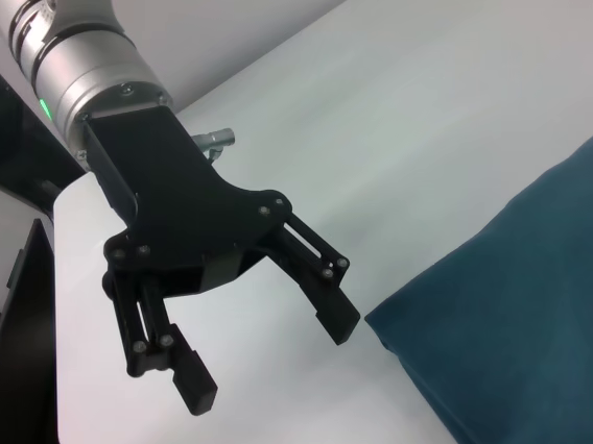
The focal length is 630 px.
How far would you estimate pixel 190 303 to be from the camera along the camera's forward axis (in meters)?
0.477

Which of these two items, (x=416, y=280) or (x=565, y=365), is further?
(x=416, y=280)

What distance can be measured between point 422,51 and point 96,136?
0.383m

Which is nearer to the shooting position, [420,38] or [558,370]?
[558,370]

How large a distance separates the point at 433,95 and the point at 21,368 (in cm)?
48.4

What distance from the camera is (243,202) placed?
0.275 m

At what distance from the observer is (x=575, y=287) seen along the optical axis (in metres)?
0.326

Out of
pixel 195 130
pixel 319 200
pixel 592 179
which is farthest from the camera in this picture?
pixel 195 130

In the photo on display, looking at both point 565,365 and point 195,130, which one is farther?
point 195,130

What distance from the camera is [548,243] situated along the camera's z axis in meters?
0.353

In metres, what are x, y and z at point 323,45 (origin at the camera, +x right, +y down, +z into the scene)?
(0.030, -0.197, 0.704)

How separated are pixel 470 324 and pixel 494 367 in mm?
30

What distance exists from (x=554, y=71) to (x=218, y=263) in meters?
0.328

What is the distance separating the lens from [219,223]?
0.869ft

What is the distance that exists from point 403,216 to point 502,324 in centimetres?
12.2

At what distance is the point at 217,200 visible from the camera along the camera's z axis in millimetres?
272

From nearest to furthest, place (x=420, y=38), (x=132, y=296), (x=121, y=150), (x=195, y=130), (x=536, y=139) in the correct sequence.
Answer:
(x=132, y=296) < (x=121, y=150) < (x=536, y=139) < (x=420, y=38) < (x=195, y=130)

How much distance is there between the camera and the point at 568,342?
0.307 metres

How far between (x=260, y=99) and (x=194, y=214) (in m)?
0.437

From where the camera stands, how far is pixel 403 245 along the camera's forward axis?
1.352ft

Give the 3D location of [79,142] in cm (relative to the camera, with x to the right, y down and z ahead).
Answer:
(-10.5, -3.9, 31.0)

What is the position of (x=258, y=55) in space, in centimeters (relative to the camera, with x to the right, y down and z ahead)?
(-4.7, -20.5, 77.9)

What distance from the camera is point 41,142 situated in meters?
1.496
